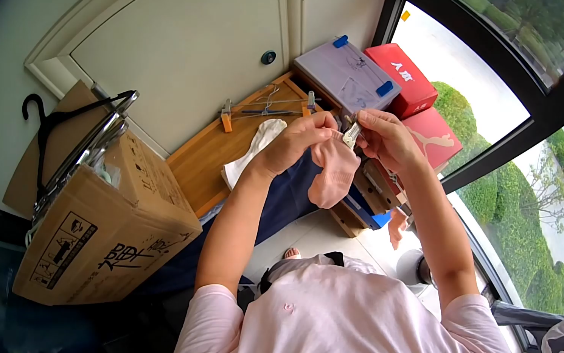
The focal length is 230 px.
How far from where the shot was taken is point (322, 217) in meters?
1.273

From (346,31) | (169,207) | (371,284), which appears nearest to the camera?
(371,284)

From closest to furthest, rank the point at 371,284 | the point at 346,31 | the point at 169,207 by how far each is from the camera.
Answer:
the point at 371,284
the point at 169,207
the point at 346,31

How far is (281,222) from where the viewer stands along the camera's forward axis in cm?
108.4

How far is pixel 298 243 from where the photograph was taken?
4.196 ft

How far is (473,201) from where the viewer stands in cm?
344.5

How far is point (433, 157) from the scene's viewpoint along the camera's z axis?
66.5 cm

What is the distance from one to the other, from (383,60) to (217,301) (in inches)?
33.90

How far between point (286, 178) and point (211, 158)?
0.766 feet

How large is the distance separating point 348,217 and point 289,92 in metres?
0.760

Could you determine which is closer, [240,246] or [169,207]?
[240,246]

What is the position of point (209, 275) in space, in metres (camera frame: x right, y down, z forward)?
(-0.109, 0.143, 0.308)

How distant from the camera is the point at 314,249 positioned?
49.10 inches

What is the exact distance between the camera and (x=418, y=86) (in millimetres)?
673

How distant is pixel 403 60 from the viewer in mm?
707

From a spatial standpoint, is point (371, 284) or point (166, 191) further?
point (166, 191)

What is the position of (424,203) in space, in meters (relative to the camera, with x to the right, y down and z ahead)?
(0.208, 0.038, 0.294)

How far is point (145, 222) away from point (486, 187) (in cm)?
531.0

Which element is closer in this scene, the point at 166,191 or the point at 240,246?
the point at 240,246

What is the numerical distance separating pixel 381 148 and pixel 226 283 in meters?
0.313

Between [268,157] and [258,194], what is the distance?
56 mm

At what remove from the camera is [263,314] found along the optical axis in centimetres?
23.9

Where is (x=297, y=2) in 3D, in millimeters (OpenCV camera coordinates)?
(31, -473, 501)
